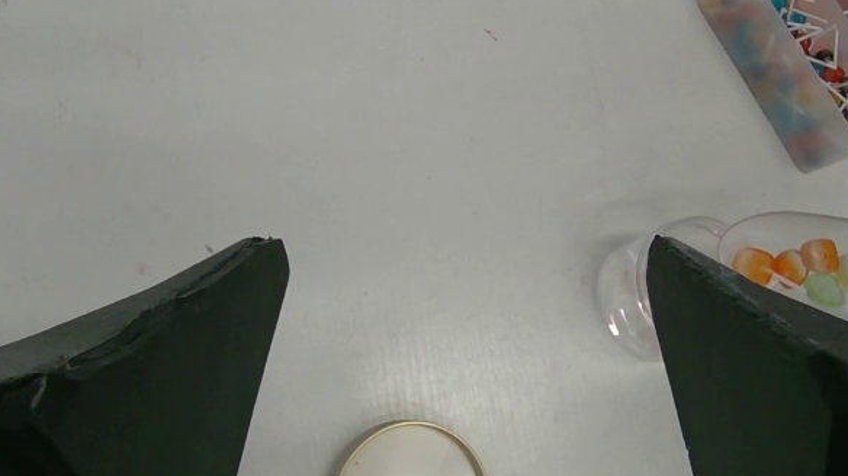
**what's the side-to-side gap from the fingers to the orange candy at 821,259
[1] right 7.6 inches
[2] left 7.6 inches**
1

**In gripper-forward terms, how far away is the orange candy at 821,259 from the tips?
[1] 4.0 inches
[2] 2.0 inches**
1

